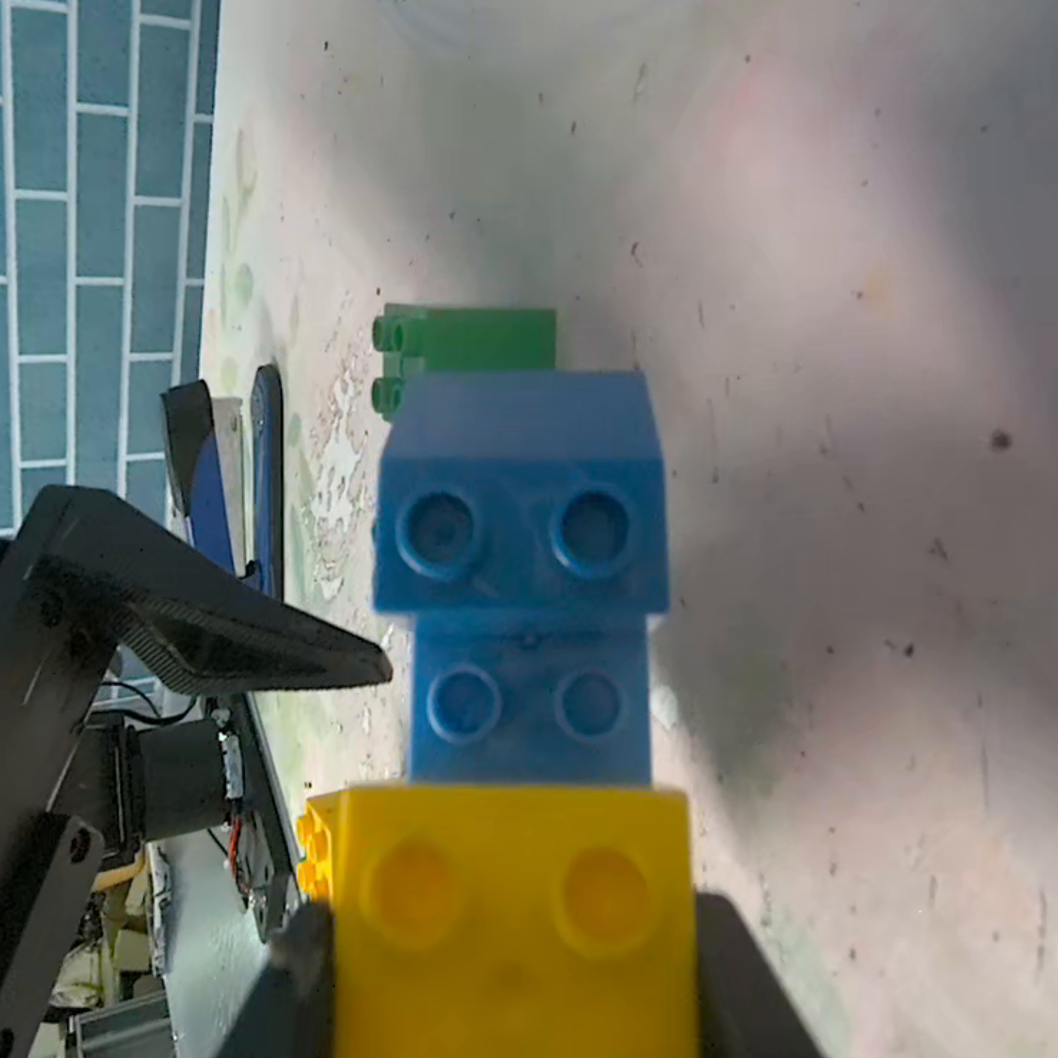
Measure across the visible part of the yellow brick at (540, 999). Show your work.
Real span ≈ 3.0 cm
Endpoints: (336, 1006), (697, 995)
Span in pixels = √((697 − 336)² + (1006 − 995)²) = 361 px
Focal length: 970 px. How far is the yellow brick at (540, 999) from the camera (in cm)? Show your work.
Depth = focal length × real span ÷ span in pixels = 970 × 3.0 ÷ 361 = 8.1 cm
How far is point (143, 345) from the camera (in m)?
0.824
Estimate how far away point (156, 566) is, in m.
0.210
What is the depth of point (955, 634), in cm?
15.8
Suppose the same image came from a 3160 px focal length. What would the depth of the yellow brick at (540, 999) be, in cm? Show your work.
Depth = focal length × real span ÷ span in pixels = 3160 × 3.0 ÷ 361 = 26.3 cm
